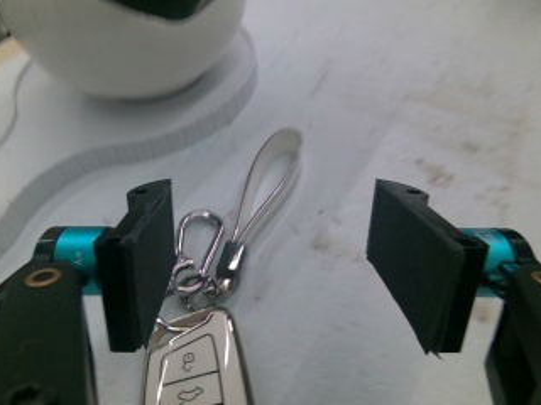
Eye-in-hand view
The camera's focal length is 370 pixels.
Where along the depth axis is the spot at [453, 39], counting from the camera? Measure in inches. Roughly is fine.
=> 11 in
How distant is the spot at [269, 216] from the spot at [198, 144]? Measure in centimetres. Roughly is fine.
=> 7 cm
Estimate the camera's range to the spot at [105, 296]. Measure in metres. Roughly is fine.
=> 0.07 m
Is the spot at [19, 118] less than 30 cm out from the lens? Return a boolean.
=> True
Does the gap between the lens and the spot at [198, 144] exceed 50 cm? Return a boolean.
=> False
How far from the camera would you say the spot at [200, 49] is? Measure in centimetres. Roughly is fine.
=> 19 cm
